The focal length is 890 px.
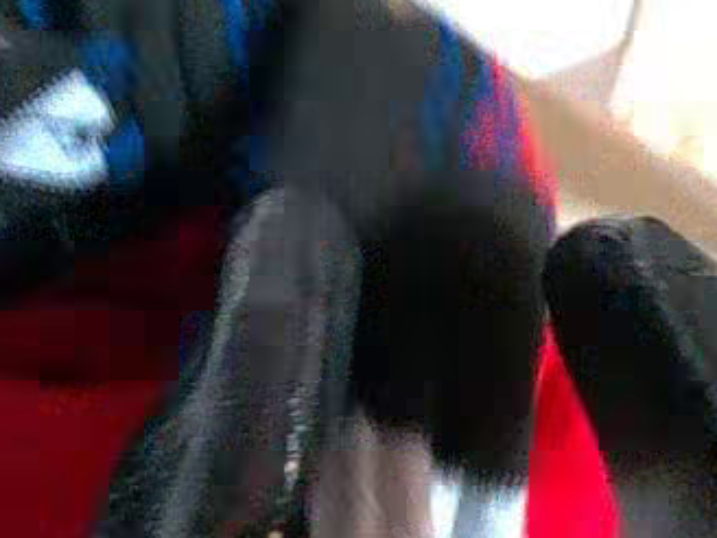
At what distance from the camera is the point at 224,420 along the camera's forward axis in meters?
0.065

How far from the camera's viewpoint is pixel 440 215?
0.118m

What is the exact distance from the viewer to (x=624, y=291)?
8.3 cm

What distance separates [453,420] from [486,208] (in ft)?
0.103

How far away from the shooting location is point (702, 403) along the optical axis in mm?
67

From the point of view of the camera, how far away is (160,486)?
2.45 inches

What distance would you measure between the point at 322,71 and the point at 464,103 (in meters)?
0.022

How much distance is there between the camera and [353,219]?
11.2cm

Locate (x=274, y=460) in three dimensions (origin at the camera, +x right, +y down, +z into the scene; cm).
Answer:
(-0.6, 1.3, 6.3)

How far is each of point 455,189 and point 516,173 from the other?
0.53 inches

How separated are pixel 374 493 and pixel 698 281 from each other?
42 millimetres

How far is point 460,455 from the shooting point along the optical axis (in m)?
0.105

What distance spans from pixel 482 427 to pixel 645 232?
0.032 metres

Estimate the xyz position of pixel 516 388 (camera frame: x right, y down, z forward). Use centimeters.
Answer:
(2.0, 1.5, 11.1)

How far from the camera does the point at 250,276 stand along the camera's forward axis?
0.080 metres

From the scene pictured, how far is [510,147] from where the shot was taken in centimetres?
13.3

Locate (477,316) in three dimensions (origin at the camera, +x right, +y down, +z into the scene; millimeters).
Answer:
(15, 6, 113)
